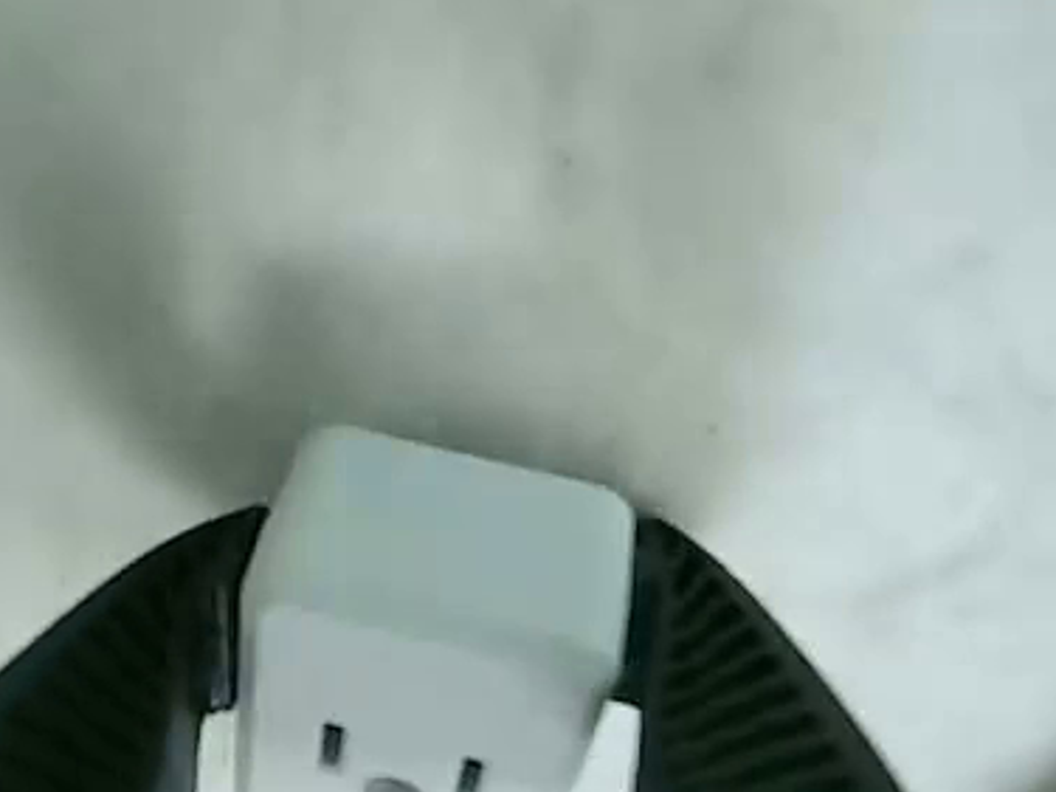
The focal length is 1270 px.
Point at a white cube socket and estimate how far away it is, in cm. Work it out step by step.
Position in the image: (435, 663)
Edge pixels: (237, 642), (596, 729)
Apparent span = √((596 - 237)² + (729 - 642)²) = 369 px
True span ≈ 3.2 cm
Distance = focal length × true span / apparent span = 1270 × 3.2 / 369 = 11.0 cm
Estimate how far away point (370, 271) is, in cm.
11.0
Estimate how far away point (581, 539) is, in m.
0.110
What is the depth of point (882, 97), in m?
0.093
